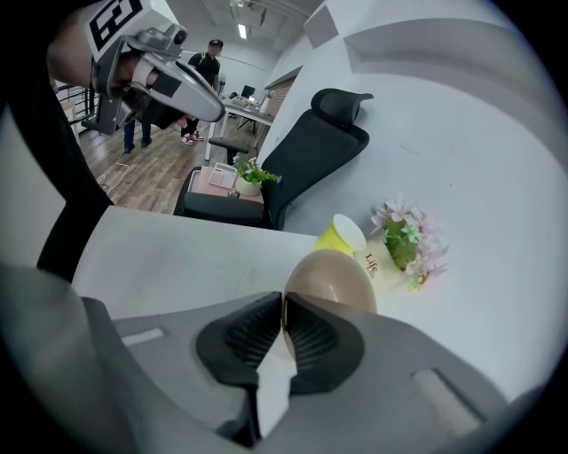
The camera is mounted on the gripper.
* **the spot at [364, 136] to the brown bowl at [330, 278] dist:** 45.6 cm
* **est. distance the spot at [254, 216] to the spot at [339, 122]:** 47.5 cm
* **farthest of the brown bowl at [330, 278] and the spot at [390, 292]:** The spot at [390, 292]
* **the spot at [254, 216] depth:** 40.5 cm
